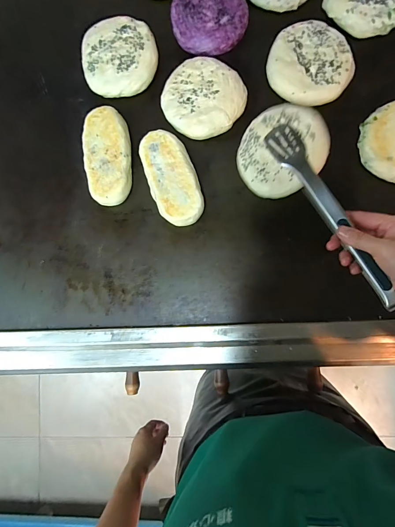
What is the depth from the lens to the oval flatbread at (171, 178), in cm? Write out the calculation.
Edge pixels: (156, 130), (187, 226)
True size parallel to the image plane ≈ 14.9 cm
Size in the image = √((187 − 156)² + (226 − 130)²) = 101 px
Focal length ≈ 300 px
Depth = focal length × true size ÷ size in the image = 300 × 14.9 ÷ 101 = 44.3 cm
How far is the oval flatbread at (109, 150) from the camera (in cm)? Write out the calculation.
Edge pixels: (103, 106), (111, 206)
True size parallel to the image plane ≈ 15.3 cm
Size in the image = √((111 − 103)² + (206 − 106)²) = 100 px
Depth = focal length × true size ÷ size in the image = 300 × 15.3 ÷ 100 = 45.9 cm
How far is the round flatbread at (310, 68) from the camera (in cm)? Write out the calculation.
Edge pixels: (266, 64), (355, 64)
True size parallel to the image plane ≈ 13.2 cm
Size in the image = 355 − 266 = 89 px
Depth = focal length × true size ÷ size in the image = 300 × 13.2 ÷ 89 = 44.5 cm
